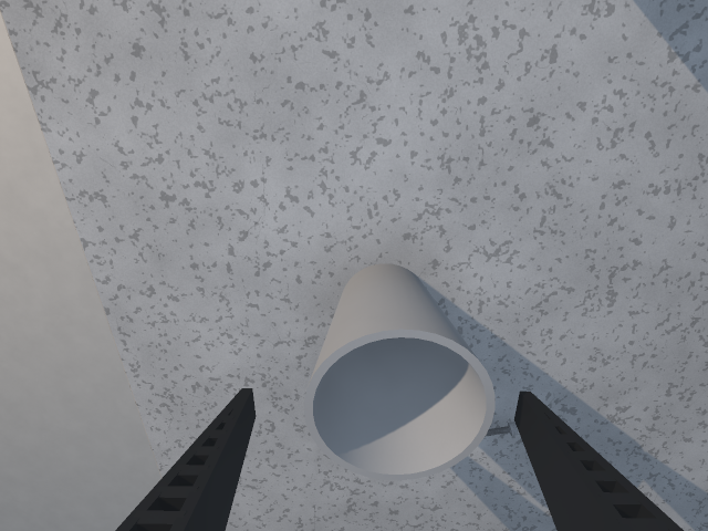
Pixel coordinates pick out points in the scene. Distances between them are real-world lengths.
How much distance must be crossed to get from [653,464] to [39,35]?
0.400 meters

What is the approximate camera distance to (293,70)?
17.0 cm

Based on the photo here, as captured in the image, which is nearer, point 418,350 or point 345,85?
point 345,85

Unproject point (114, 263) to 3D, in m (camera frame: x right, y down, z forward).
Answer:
(-0.122, -0.001, 0.204)

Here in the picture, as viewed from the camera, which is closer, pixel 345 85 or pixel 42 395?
pixel 345 85

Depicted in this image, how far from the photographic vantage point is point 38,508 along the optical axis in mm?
1164

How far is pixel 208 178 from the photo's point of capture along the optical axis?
187 millimetres

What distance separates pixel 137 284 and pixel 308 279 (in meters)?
0.089

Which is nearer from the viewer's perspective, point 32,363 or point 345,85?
point 345,85

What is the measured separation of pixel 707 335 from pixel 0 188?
110.5 centimetres

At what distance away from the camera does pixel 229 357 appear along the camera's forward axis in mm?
225

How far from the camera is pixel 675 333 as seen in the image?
218mm

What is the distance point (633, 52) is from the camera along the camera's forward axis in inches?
6.56

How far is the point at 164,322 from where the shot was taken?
21.7cm

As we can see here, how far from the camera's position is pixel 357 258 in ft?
0.663

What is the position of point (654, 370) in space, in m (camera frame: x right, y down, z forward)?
(0.171, 0.059, 0.227)

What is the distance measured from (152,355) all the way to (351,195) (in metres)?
0.145
